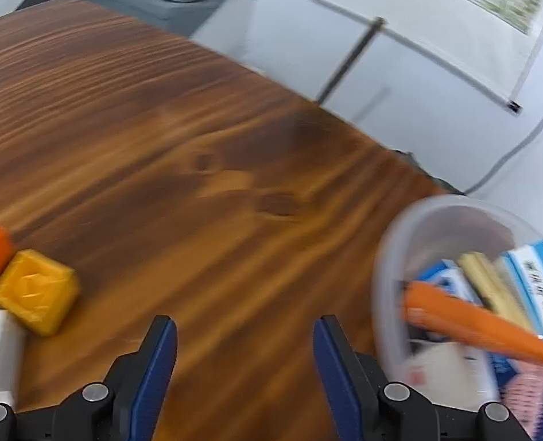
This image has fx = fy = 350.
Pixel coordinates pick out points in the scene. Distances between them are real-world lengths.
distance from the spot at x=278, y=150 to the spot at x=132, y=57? 22.2 centimetres.
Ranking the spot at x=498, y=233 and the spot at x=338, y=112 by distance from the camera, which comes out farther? The spot at x=338, y=112.
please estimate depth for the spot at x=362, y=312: 19.9 centimetres.
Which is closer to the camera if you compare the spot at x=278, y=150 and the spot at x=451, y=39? The spot at x=278, y=150.
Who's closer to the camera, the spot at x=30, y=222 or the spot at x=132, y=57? The spot at x=30, y=222.
